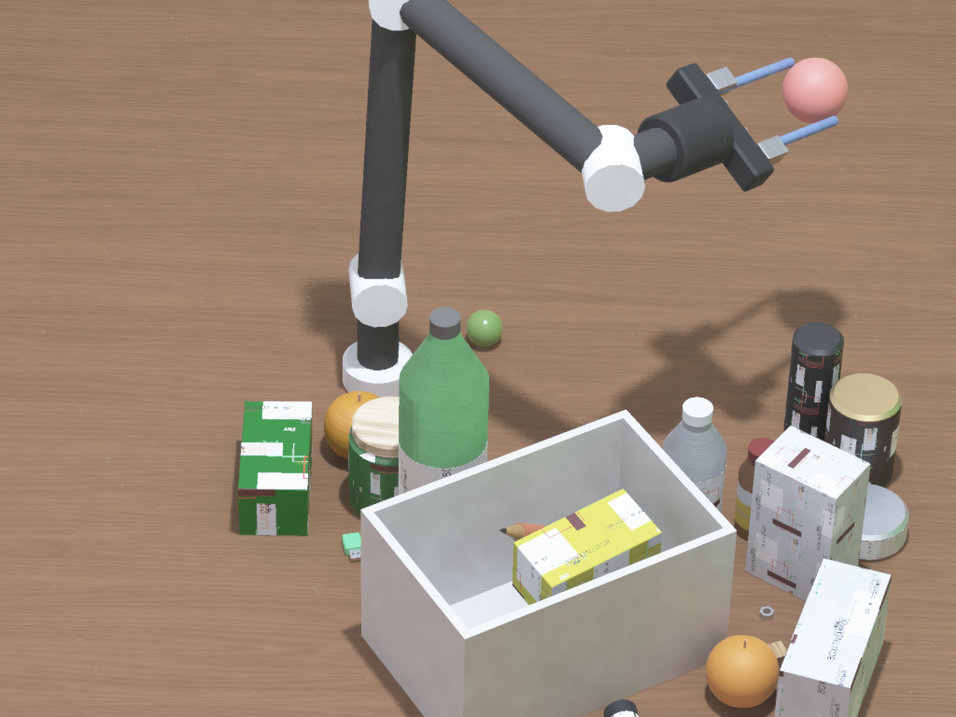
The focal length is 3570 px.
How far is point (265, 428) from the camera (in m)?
3.669
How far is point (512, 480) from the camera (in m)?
3.500
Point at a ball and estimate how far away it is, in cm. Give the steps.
Position in the image: (814, 90)
Edge pixels: (783, 99), (845, 79)
Apparent size = sqrt((845 - 783)^2 + (99 - 79)^2) = 65 px
Actual size: about 6.6 cm
Distance = focal length * actual size / apparent size = 3570 * 6.6 / 65 = 362.5 cm
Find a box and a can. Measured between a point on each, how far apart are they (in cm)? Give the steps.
Box: at (275, 469), depth: about 362.2 cm
Can: at (812, 376), depth: about 369.0 cm
Difference across the image: about 55.9 cm
Depth difference = 369.0 - 362.2 = 6.8 cm
Straight-line distance = sqrt(difference across the image^2 + depth difference^2) = sqrt(55.9^2 + 6.8^2) = 56.3 cm
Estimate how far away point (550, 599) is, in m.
3.335
